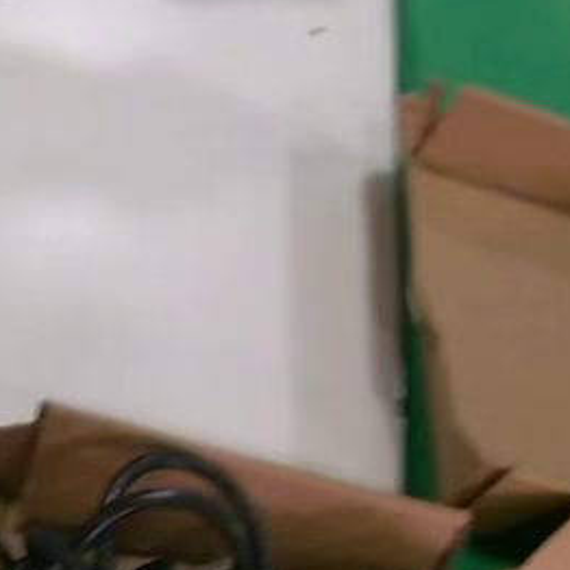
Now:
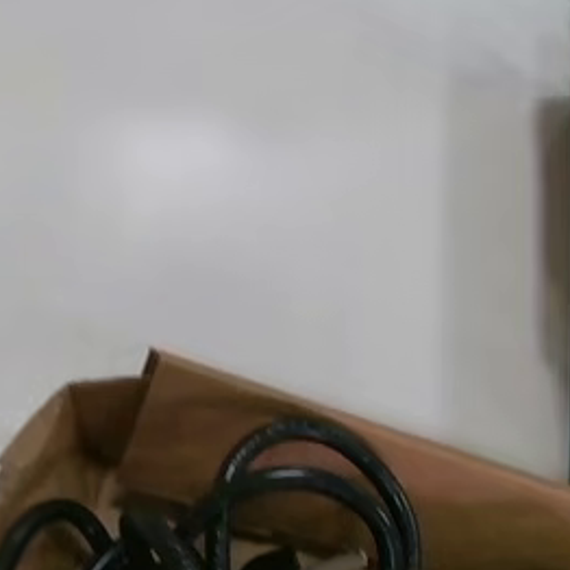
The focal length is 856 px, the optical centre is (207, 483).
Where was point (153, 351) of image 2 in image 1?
[44, 402]
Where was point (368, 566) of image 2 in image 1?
out of view
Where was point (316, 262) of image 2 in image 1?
[181, 319]
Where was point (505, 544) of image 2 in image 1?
[342, 545]
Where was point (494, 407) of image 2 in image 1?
[336, 434]
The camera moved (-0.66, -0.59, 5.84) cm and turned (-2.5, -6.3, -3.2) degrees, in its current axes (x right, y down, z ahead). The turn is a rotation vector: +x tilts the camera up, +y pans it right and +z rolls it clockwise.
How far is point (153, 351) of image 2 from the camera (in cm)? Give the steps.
In image 1: (44, 402)
Lens distortion: small
Without the rotation = (44, 402) rotated by (2.5, 6.3, 3.2) degrees = (145, 359)
Disparity in x = 145 - 153 = -8 px, too small to triangulate
Depth ≈ 24.7 cm
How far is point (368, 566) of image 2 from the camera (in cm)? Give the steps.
In image 1: out of view, so can't triangulate
Depth ≈ 29.0 cm
